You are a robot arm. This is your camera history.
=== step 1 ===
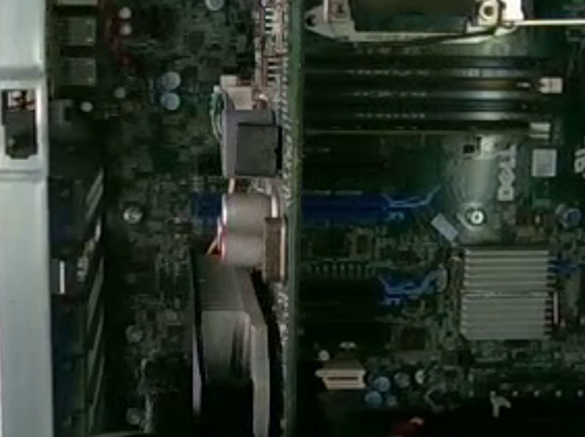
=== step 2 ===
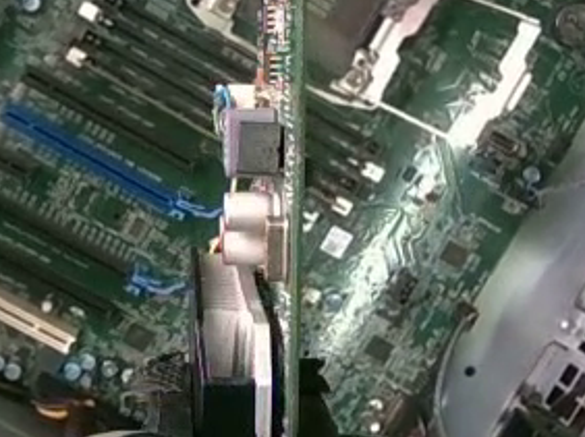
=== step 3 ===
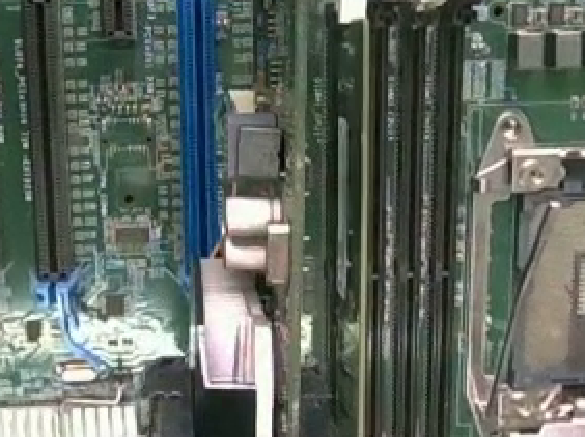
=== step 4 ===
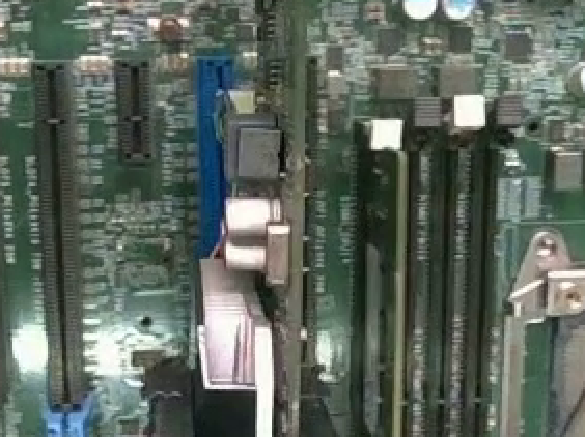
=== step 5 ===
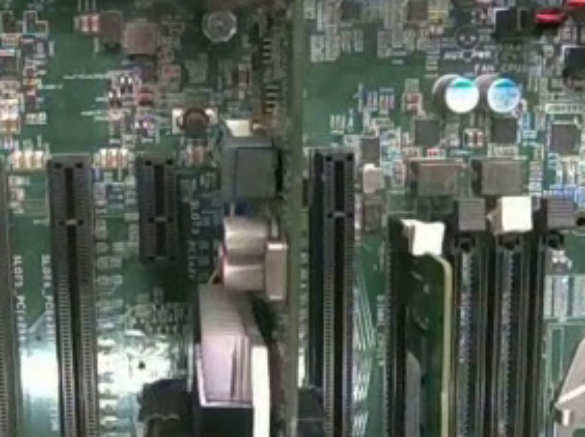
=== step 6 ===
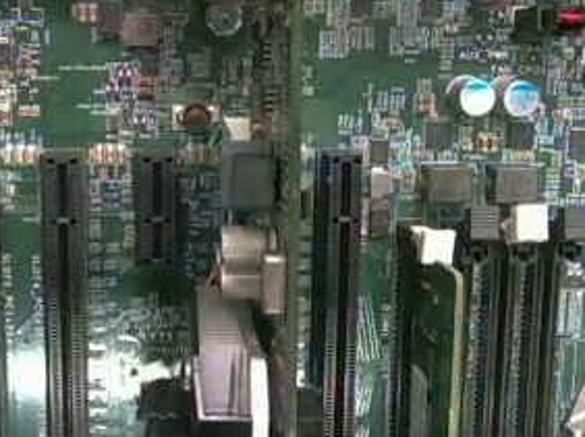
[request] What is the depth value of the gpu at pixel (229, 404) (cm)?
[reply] 12.5
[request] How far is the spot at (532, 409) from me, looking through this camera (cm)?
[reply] 20.4
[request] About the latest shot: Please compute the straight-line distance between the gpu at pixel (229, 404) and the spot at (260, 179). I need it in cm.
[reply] 3.5
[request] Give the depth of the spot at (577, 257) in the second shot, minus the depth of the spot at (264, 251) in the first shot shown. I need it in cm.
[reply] 29.6
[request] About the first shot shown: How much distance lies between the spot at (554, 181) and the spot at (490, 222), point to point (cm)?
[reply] 3.7
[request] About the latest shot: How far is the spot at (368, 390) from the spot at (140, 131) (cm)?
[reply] 8.2
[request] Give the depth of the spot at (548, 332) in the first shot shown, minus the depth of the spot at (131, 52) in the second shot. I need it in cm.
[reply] 5.6
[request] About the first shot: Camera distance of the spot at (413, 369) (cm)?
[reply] 42.2
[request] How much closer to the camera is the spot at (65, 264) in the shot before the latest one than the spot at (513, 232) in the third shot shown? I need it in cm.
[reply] 5.4
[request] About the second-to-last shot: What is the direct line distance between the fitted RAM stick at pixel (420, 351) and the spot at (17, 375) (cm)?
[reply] 9.5
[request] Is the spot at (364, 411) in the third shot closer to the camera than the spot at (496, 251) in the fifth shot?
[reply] nope
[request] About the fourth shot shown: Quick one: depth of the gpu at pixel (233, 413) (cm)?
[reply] 12.6
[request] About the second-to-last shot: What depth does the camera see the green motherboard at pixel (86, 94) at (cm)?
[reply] 18.6
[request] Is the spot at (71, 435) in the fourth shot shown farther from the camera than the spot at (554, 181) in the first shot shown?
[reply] nope
